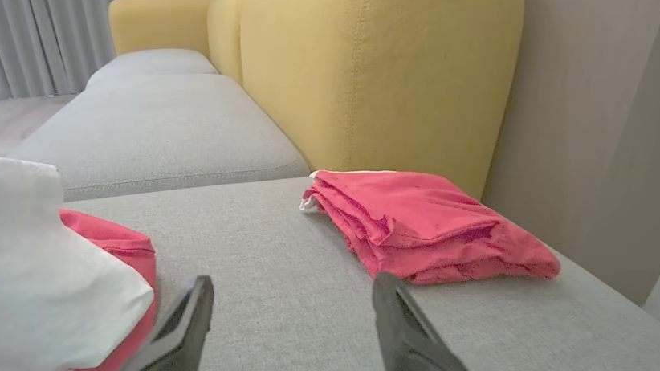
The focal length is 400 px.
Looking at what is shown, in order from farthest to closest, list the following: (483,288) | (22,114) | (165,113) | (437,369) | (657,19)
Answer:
(22,114)
(165,113)
(657,19)
(483,288)
(437,369)

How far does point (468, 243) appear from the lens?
296 mm

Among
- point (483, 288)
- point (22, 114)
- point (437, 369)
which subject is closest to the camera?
point (437, 369)

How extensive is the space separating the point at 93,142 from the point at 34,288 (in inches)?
22.44

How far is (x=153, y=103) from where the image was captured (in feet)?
3.024

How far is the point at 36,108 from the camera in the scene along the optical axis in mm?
2660

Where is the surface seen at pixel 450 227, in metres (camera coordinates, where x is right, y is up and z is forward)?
(0.088, -0.032, 0.299)

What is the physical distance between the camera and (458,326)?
0.847 feet

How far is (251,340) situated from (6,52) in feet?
12.389

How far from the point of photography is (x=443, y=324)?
0.258m

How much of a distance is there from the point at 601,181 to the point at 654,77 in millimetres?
141

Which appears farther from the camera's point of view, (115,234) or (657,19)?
(657,19)

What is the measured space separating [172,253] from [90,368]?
0.426 ft

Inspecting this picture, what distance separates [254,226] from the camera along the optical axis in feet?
1.181

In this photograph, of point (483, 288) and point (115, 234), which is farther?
point (483, 288)

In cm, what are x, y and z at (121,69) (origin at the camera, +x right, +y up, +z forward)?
(-91.6, 51.1, 175.3)

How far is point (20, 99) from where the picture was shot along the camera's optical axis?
292.6cm

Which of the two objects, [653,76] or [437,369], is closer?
[437,369]

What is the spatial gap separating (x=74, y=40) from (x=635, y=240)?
143.58 inches

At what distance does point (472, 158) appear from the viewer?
724mm

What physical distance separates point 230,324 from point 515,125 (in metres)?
0.638

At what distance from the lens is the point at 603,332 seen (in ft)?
0.882

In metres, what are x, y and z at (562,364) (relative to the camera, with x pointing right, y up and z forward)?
(0.142, -0.108, 0.239)
